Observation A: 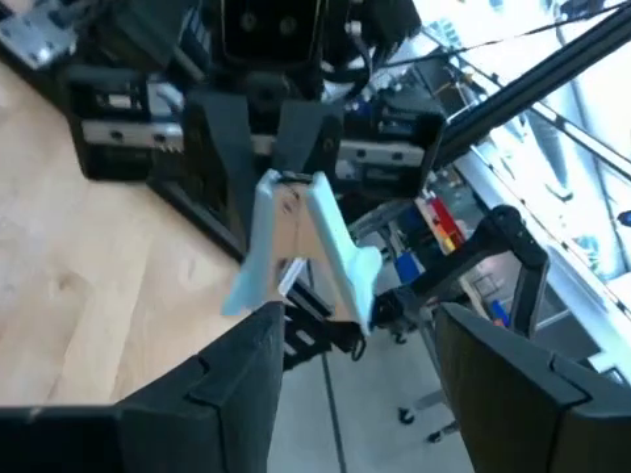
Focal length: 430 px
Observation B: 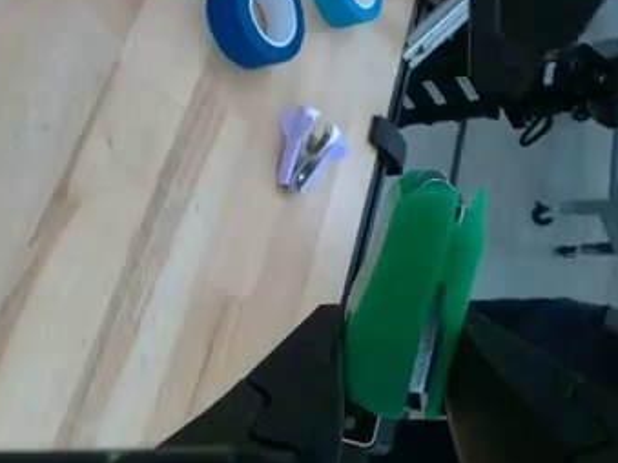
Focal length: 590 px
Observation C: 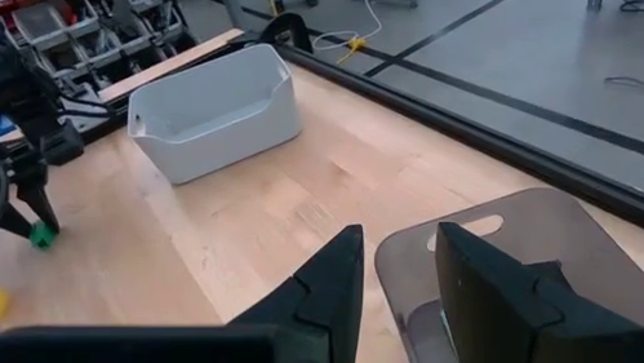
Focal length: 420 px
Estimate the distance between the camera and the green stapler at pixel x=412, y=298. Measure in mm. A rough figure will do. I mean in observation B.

Roughly 89 mm.

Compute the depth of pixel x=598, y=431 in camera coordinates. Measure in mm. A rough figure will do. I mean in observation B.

Roughly 61 mm.

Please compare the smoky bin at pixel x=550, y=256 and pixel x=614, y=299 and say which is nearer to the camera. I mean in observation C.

Pixel x=614, y=299.

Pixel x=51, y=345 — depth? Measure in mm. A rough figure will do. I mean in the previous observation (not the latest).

Roughly 266 mm.

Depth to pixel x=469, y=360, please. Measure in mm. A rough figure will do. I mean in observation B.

Roughly 88 mm.

